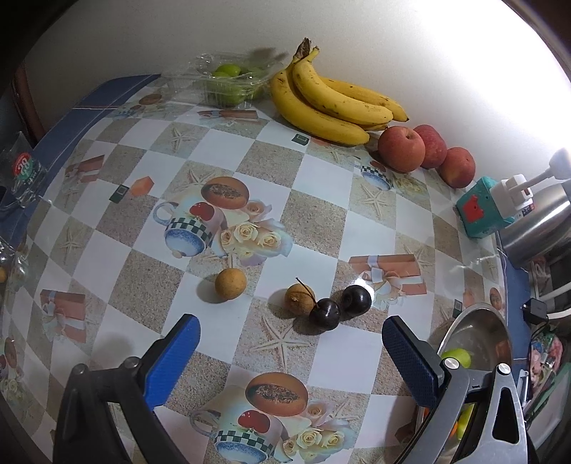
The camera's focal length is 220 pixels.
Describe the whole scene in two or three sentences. A table is covered with a checked cloth printed with cups, flowers and starfish-like shapes, and several small round brown and black items lie near its middle. Bananas, red apples and a clear container of green fruit sit toward the back, with a metal bowl at the right. Two black and blue gripper fingers reach in from the bottom of the view.
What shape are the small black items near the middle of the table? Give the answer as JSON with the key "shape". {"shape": "round"}
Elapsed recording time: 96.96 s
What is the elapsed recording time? The elapsed recording time is 96.96 s.
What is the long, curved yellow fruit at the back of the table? A bunch of bananas
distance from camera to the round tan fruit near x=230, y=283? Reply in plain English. 163 mm, roughly.
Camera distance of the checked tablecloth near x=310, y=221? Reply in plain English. It's about 223 mm away.
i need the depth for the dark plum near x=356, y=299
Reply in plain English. The camera is 178 mm from the dark plum near x=356, y=299.
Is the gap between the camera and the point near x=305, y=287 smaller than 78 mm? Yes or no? no
